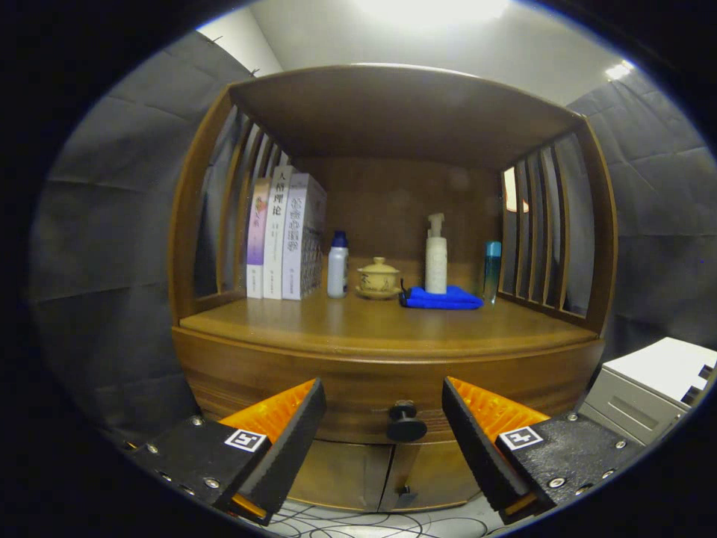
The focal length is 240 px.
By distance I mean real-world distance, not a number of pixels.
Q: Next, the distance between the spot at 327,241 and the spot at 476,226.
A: About 35.7 centimeters.
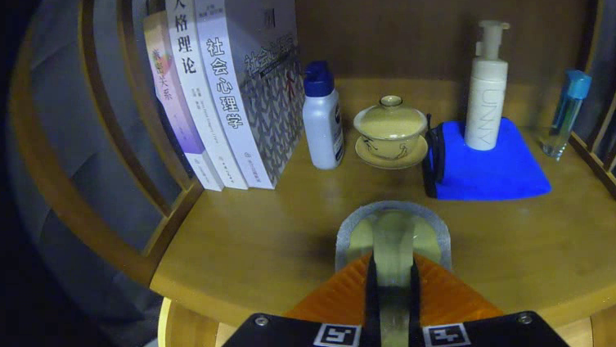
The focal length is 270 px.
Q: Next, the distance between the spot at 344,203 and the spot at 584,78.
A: About 32.6 centimeters.
